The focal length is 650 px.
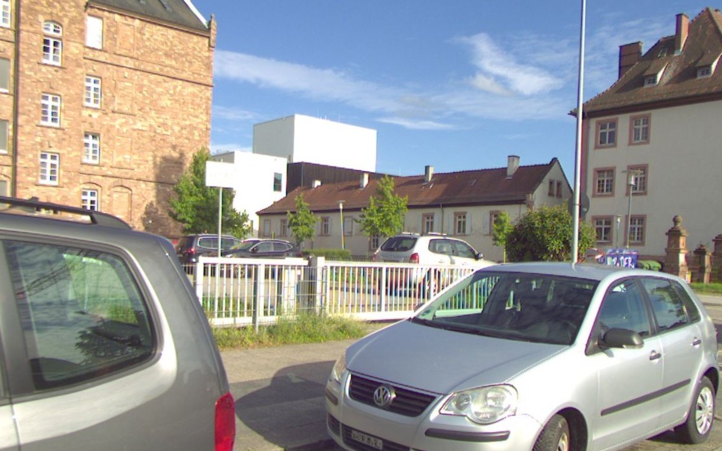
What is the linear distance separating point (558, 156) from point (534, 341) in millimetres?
52416

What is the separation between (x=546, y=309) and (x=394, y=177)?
6144 centimetres

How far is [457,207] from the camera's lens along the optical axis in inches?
2251

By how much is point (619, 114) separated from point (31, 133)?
39771 mm

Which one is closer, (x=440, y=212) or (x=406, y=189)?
(x=440, y=212)

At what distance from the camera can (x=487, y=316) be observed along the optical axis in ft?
19.4

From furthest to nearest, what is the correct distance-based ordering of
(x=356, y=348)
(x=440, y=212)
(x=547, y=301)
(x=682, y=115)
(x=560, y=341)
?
(x=440, y=212) > (x=682, y=115) > (x=547, y=301) > (x=356, y=348) > (x=560, y=341)

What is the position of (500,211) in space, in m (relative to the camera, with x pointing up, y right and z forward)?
(1.02, 11.11, 54.24)

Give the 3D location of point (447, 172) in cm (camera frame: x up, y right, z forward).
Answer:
(467, 795, 6200)

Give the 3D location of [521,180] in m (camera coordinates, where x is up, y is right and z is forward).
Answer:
(3.37, 12.84, 54.52)

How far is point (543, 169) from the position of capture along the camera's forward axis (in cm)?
5432

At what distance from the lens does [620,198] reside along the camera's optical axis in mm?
47106

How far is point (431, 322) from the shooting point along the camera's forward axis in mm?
4843

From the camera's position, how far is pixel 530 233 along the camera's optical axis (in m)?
20.4

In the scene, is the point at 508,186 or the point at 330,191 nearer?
the point at 508,186

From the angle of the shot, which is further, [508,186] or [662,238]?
[508,186]

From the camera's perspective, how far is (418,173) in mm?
65052

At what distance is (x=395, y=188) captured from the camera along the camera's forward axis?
214 ft

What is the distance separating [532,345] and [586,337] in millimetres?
440

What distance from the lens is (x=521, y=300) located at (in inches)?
232

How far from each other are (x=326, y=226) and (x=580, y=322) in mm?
65962

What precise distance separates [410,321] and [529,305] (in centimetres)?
142

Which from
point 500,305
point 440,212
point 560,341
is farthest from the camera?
point 440,212
